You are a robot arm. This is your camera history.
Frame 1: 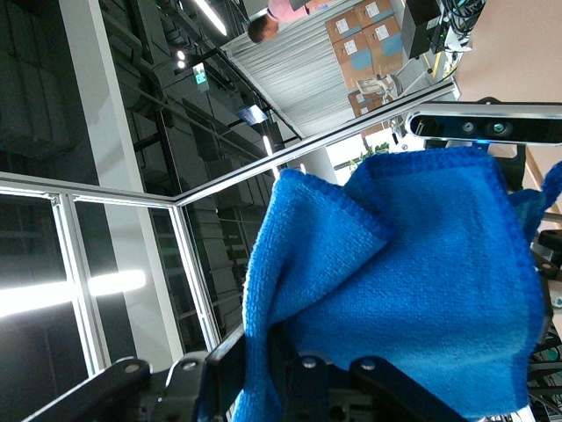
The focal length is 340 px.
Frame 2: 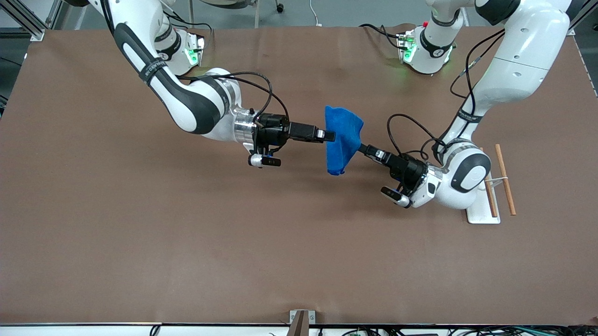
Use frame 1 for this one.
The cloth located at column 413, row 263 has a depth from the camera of 147 millimeters.
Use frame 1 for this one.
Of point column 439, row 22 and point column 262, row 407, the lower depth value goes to point column 262, row 407.
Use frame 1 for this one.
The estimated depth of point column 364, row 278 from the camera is 148 millimeters.
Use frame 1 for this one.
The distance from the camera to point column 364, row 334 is 147 millimeters.
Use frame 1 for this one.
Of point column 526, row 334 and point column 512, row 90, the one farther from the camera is point column 512, row 90.
